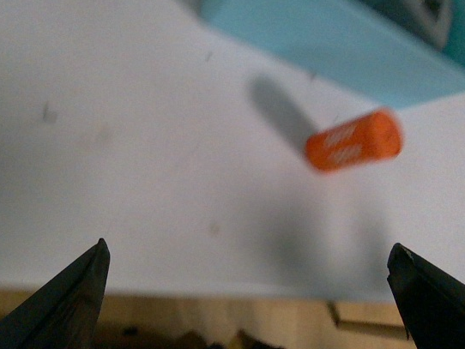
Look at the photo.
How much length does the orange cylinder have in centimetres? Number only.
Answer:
9.1
